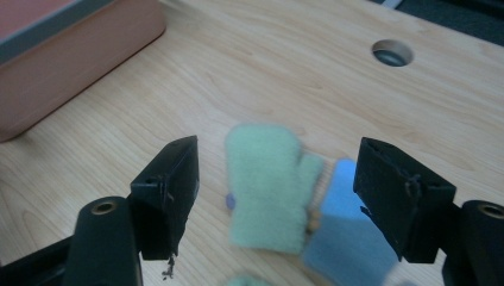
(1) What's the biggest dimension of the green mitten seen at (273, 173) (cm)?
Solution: 10.5 cm
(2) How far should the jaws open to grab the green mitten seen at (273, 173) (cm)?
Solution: 7.0 cm
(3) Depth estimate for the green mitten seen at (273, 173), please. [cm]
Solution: 22.1 cm
